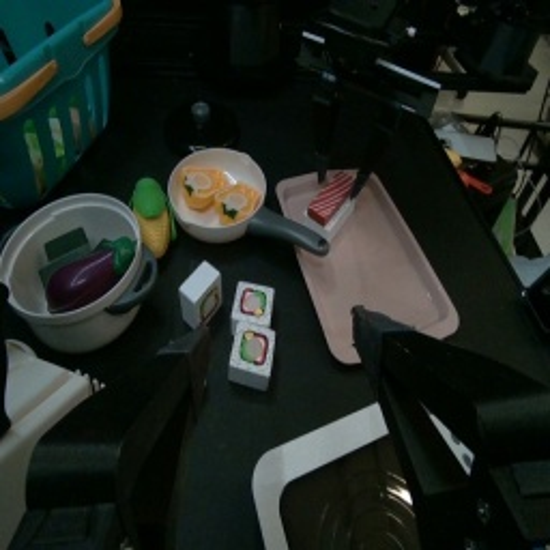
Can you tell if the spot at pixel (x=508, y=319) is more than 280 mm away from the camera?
Yes
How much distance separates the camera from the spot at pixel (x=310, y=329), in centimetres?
Looks like 37.5 cm.
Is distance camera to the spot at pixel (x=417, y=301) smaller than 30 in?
Yes
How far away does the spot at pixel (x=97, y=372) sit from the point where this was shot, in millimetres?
334 mm from the camera.
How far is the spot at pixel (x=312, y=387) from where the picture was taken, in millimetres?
Depth: 341 mm.
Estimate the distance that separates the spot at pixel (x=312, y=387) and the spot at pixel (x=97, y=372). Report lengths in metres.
Estimated: 0.215 m.
